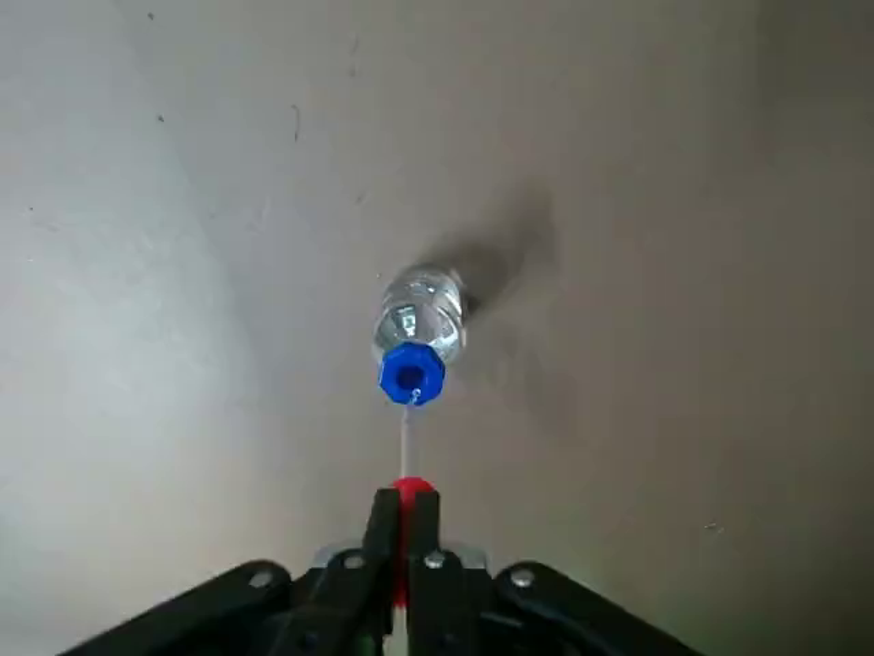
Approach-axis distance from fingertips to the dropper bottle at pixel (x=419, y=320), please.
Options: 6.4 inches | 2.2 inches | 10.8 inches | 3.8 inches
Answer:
6.4 inches
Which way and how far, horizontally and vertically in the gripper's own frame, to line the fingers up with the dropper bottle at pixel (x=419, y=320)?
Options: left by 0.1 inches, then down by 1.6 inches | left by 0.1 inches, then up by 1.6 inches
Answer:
left by 0.1 inches, then up by 1.6 inches
